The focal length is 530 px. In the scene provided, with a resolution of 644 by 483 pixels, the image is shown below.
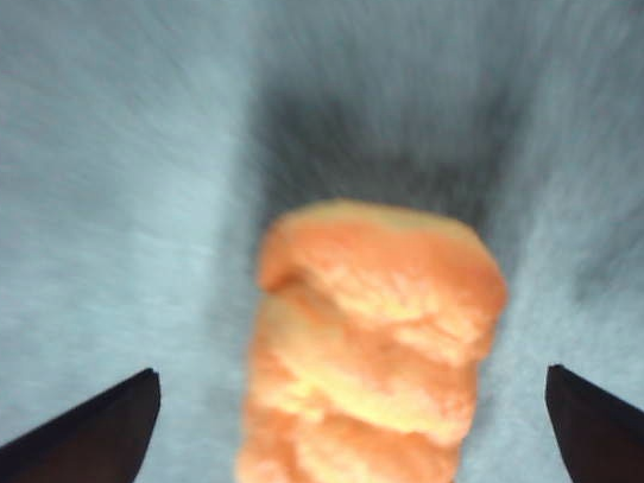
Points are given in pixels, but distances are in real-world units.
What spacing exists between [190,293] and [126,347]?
3.0 centimetres

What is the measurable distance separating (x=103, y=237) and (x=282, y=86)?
7.1 centimetres

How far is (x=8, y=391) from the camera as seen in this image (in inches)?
7.29

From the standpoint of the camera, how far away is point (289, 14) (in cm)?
13.9

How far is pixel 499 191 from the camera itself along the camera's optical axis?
14.0cm

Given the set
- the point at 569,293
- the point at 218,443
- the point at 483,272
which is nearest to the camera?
the point at 483,272

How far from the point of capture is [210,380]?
0.171 metres

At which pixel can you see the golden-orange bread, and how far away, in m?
(367, 366), 0.119 m

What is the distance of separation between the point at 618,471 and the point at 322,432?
0.062 meters

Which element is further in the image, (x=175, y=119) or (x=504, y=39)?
(x=175, y=119)

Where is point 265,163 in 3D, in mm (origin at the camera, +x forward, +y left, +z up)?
(150, 16, 22)

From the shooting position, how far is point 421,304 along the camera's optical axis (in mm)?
117

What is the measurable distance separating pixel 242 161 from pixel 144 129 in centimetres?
2.9

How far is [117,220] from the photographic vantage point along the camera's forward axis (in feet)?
0.532

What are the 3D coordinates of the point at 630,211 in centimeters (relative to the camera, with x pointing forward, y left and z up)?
(13.6, -8.0, 0.8)

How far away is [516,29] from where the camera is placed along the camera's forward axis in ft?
0.428

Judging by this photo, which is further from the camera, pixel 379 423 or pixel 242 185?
pixel 242 185

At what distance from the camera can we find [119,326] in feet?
0.563
